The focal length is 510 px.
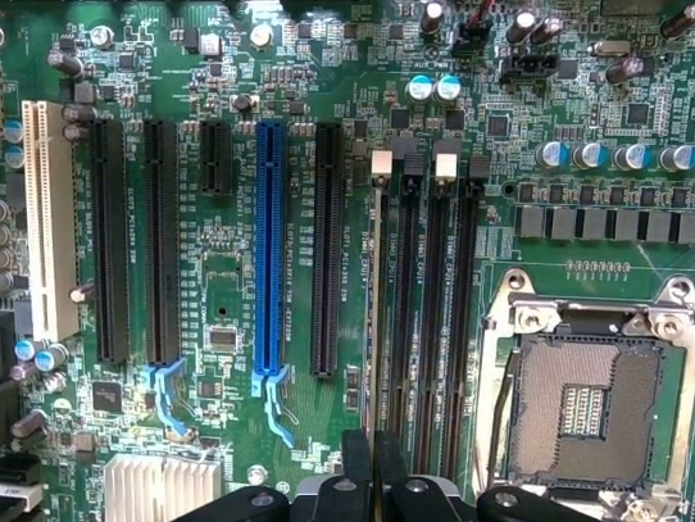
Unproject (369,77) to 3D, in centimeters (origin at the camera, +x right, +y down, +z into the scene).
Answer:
(0.8, -6.4, 17.6)

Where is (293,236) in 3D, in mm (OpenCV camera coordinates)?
(-20, -9, 185)

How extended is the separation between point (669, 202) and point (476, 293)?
0.07m

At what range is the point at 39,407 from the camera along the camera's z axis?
0.20 m

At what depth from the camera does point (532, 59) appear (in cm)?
16.4

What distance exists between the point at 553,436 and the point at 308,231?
0.12 meters

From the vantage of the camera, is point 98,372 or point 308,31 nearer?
point 308,31

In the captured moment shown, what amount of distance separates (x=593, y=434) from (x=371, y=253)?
107mm

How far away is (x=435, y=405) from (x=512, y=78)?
0.12 meters

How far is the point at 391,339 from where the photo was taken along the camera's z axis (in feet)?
0.61

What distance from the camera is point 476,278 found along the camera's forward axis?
184mm

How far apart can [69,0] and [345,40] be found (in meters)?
0.10

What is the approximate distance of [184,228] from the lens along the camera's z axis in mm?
187

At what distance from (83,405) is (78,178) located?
9.1 cm

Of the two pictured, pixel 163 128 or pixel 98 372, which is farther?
pixel 98 372

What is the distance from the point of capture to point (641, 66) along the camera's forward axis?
160 mm

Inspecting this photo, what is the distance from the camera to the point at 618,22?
0.554ft

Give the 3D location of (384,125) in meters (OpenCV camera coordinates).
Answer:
(0.013, -0.048, 0.178)

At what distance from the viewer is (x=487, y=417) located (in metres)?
0.19

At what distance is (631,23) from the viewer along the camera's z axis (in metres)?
0.17
